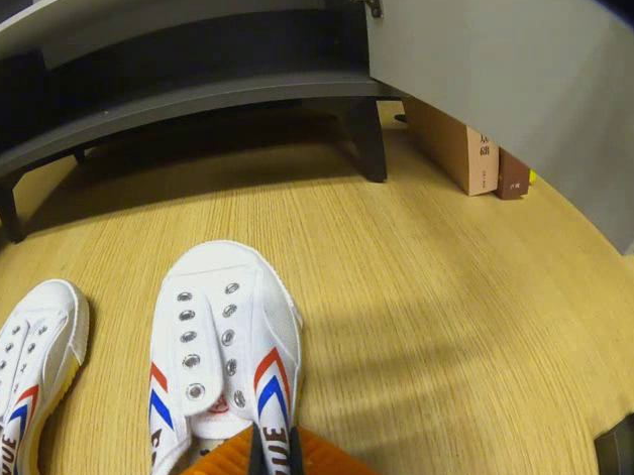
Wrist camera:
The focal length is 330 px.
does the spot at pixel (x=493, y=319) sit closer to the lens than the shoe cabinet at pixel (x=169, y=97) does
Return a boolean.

true

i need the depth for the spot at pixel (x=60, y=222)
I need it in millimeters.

It's about 303 mm away.

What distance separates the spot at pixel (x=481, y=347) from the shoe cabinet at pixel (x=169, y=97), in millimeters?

Roughly 315 mm in a straight line.

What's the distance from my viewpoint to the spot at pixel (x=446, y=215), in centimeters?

I'd estimate 27 cm.

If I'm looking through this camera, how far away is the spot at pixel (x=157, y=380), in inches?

The spot at pixel (x=157, y=380) sits about 5 in away.

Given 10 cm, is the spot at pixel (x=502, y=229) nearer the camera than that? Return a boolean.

false

